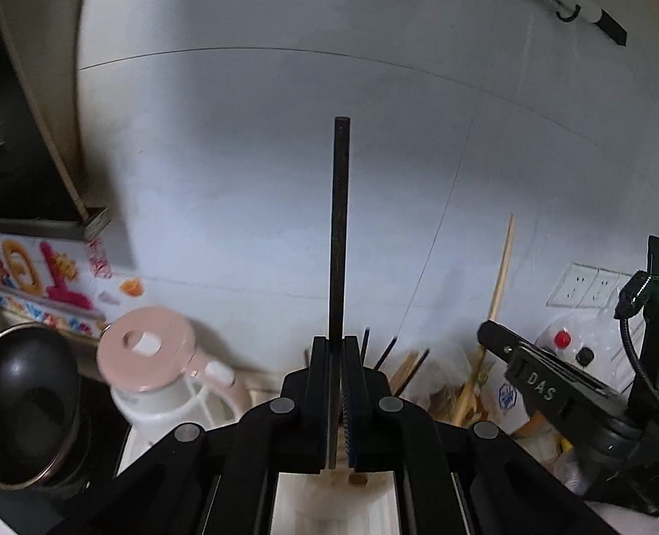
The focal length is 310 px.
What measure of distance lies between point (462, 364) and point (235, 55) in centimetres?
49.9

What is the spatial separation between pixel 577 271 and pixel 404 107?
0.40 m

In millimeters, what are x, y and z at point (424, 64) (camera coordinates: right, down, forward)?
(91, -196, 237)

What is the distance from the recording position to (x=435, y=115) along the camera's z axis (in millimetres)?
268

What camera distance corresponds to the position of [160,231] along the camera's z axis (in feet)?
1.12

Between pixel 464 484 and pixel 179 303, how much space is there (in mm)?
443

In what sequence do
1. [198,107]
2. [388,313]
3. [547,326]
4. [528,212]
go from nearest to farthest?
[198,107], [528,212], [388,313], [547,326]

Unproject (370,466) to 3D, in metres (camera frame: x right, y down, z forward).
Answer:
(0.010, 0.050, 0.064)

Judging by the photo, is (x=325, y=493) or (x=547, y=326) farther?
(x=547, y=326)

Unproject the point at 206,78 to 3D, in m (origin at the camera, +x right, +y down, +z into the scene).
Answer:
(-0.122, -0.185, 0.241)

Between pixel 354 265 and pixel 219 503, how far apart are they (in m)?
0.35

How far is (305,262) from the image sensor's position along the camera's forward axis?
0.38 metres

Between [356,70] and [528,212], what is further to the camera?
[528,212]

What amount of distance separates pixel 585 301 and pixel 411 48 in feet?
1.77

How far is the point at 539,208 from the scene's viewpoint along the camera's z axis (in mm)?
329

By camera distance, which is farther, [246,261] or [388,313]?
[388,313]

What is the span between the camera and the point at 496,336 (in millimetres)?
185

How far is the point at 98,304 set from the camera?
0.42 m

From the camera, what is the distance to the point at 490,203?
32.7cm

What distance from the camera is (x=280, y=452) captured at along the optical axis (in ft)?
0.21

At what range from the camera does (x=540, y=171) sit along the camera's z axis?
0.976ft

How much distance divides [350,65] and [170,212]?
25.9 cm

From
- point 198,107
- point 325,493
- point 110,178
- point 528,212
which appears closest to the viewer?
point 325,493
